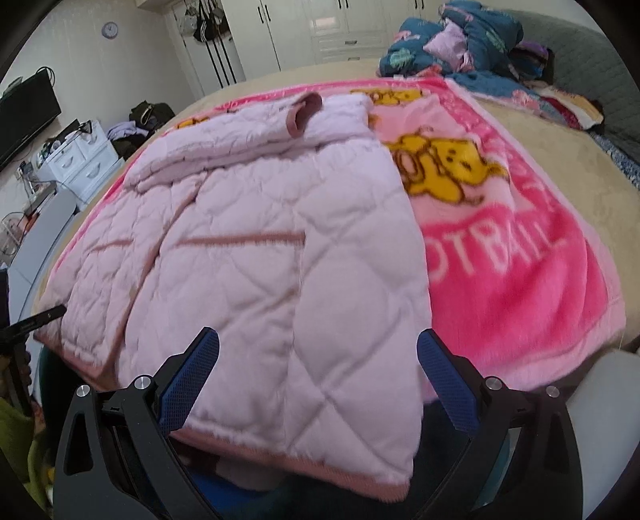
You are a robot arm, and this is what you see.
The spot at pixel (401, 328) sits 5.4 inches from the camera.
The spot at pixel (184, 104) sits 96.2 inches from the camera.
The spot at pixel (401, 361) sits 4.9 inches from the camera.
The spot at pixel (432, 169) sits 10.9 inches from the camera.
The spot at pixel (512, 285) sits 6.0 inches from the camera.
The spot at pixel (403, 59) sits 25.1 inches from the camera.
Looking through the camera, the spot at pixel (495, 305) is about 5.7 inches away.
